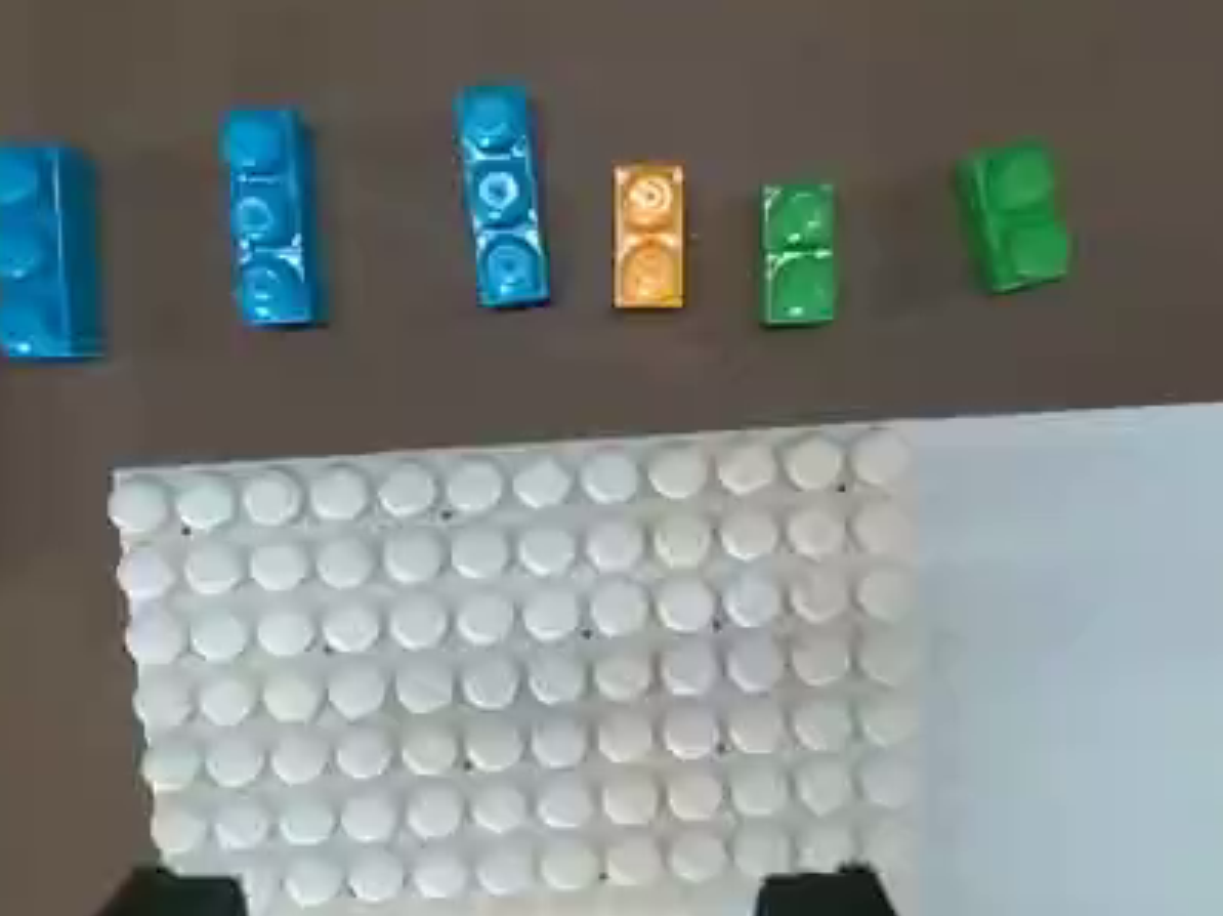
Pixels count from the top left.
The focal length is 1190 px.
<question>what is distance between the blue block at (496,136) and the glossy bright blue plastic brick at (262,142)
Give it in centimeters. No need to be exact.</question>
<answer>Approximately 10 cm.</answer>
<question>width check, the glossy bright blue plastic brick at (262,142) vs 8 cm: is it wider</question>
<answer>No.</answer>
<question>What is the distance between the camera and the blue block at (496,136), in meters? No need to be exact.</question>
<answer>About 0.51 m from the camera.</answer>
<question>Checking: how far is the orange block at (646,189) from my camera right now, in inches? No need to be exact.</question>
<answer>Close to 20 in.</answer>
